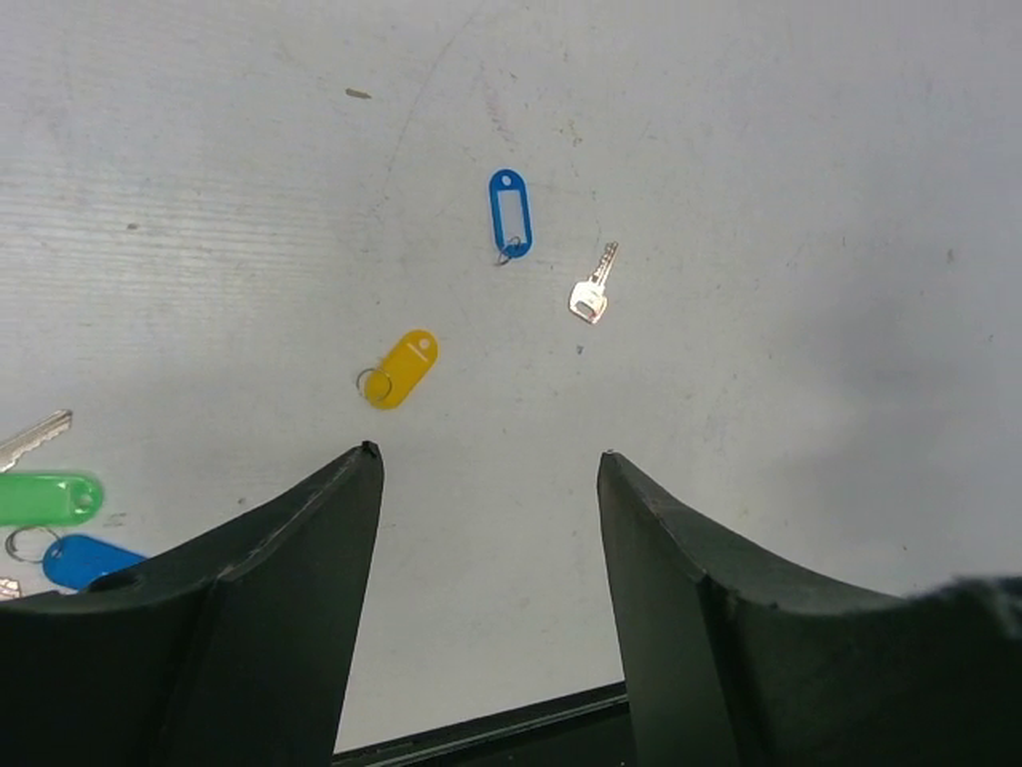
Q1. camera frame is x right, y down, z forward. where is the key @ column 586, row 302, in centimeters?
A1. (4.8, -5.3, 38.2)

